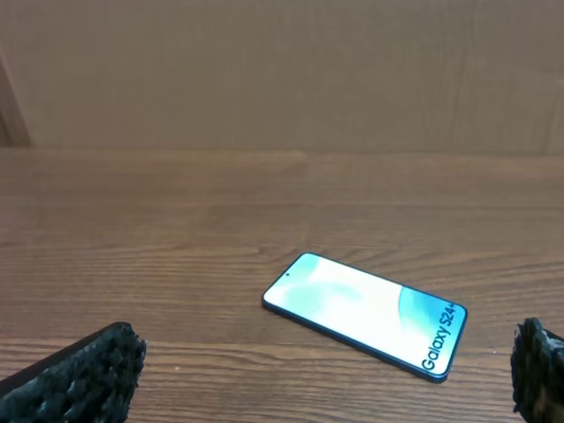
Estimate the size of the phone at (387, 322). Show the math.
Physical span ≈ 15.7 cm
Edge pixels: (274, 283), (457, 346)
Apparent span = √((457 − 274)² + (346 − 283)²) = 194 px
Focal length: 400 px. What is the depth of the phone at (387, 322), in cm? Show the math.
Distance from the camera = focal length × physical span ÷ apparent span = 400 × 15.7 ÷ 194 = 32.4 cm
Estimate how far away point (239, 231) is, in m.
0.438
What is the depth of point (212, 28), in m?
0.547
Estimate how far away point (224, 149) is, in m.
0.632
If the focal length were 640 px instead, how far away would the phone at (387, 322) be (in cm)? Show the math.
Distance from the camera = focal length × physical span ÷ apparent span = 640 × 15.7 ÷ 194 = 51.8 cm
